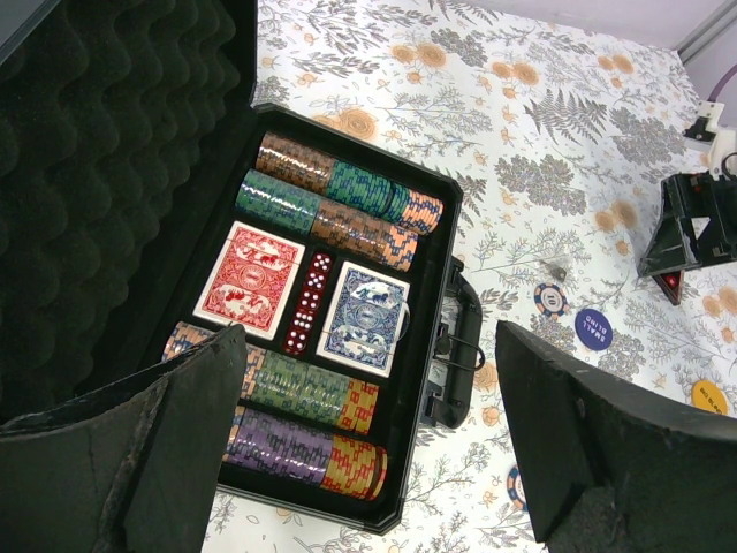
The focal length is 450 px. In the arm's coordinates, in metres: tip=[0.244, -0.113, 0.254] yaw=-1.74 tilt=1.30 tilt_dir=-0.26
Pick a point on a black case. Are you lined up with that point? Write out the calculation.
Black case: pixel (165, 287)
Where the gripper would land if it went straight down: (286, 416)
Error right in the picture: about -0.096 m
Error up in the picture: about 0.084 m
Picture right, in the arm's axes = (cos(yaw), sin(yaw)) = (cos(-1.74), sin(-1.74)) = (-0.168, -0.986)
Picture up, in the arm's axes = (-sin(yaw), cos(yaw)) = (0.986, -0.168)
Move = error right * picture right + error up * picture up = -0.096 * (-0.168, -0.986) + 0.084 * (0.986, -0.168) = (0.099, 0.081) m
Goal = tip + move = (0.244, -0.113) + (0.099, 0.081) = (0.343, -0.032) m
Length of the move = sqrt(0.099^2 + 0.081^2) = 0.128 m
Lined up (within 0.02 m)? 0.128 >= 0.02, so no
